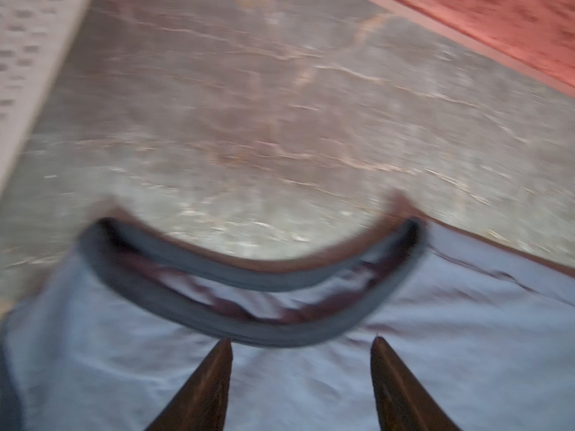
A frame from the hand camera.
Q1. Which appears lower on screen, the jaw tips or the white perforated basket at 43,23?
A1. The jaw tips are lower in the shot.

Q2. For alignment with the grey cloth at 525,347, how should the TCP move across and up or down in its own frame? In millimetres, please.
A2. To line the gripper up with the grey cloth at 525,347 in its own frame, it should move 206 millimetres right and 116 millimetres down.

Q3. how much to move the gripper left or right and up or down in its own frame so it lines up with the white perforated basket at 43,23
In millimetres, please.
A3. Aligning the claw with the white perforated basket at 43,23 in the gripper frame takes 180 millimetres left and 123 millimetres up.

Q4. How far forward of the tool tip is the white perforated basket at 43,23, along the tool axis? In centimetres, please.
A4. Moving straight along its axis, the tool tip reaches the level of the white perforated basket at 43,23 after 14.3 centimetres.

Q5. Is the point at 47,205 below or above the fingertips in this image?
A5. The point at 47,205 appears above the fingertips in the image.

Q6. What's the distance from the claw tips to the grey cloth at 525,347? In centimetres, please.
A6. From the fingertips, the distance to the grey cloth at 525,347 comes to 25.0 centimetres.

